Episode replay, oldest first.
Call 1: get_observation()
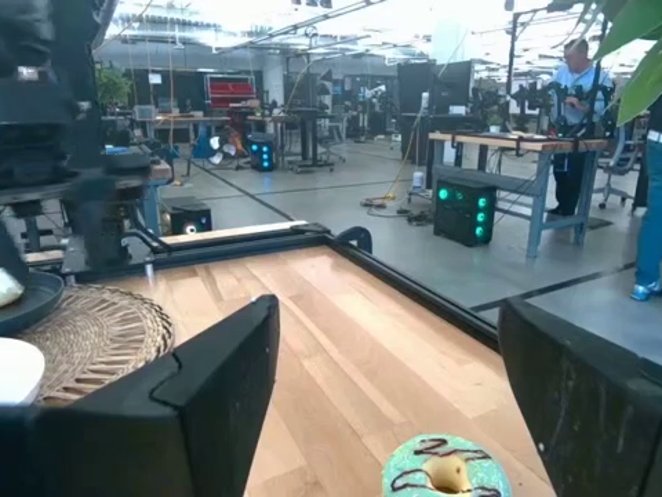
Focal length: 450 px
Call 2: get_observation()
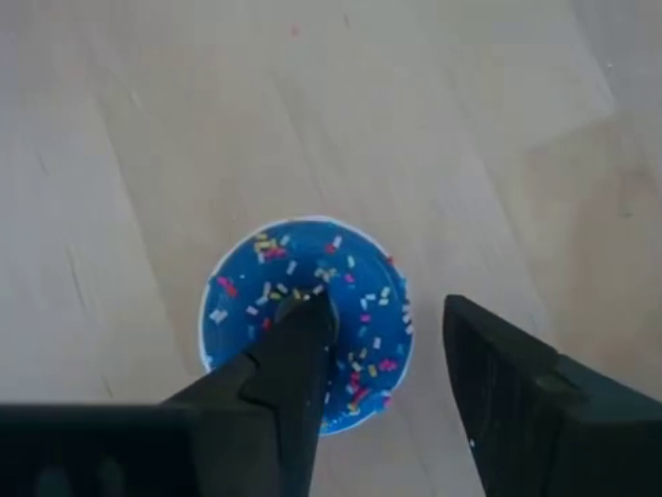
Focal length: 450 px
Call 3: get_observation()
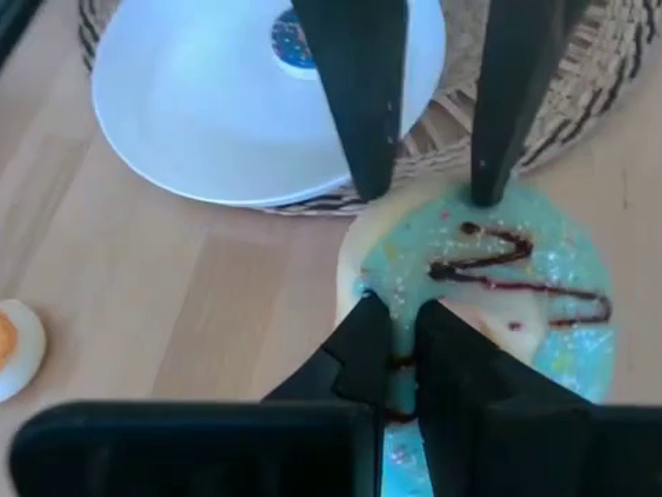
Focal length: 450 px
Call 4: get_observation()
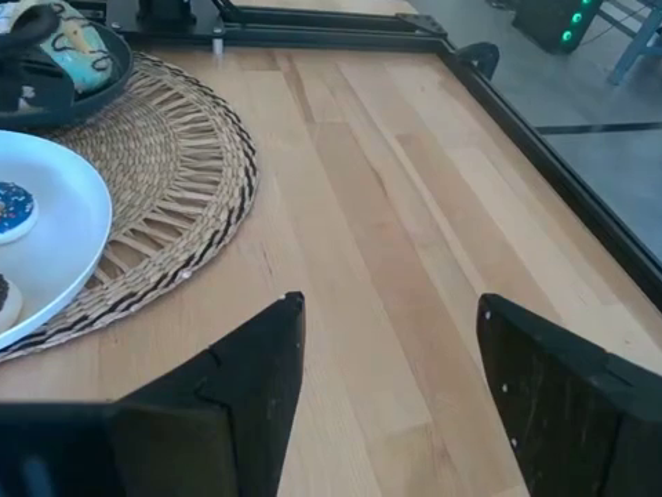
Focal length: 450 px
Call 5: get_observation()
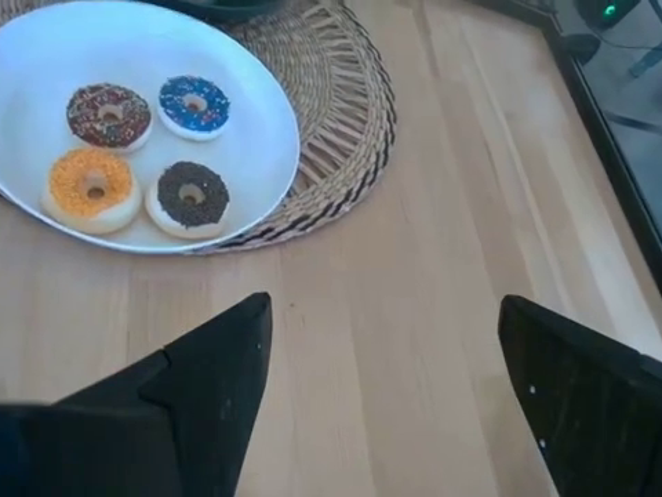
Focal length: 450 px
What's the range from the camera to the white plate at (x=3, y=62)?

0.28 m

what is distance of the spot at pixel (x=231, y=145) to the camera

0.33 m

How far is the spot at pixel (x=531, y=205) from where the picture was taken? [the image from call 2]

0.13 m

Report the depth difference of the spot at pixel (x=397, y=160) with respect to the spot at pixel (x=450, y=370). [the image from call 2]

0.02 m

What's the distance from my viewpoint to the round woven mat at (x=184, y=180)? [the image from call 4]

0.38 m

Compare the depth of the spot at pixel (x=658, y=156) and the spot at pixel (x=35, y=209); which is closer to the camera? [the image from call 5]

the spot at pixel (x=35, y=209)

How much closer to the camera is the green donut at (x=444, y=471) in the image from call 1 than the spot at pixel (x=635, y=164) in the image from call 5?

2.20 m

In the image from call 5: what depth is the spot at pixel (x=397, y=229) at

0.37 m

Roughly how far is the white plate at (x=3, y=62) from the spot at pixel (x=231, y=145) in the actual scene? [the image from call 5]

0.14 m

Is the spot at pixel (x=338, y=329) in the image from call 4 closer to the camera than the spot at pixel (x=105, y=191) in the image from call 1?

yes

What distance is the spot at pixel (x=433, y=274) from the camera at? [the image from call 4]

0.36 m

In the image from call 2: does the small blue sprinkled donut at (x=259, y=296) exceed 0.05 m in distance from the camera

yes

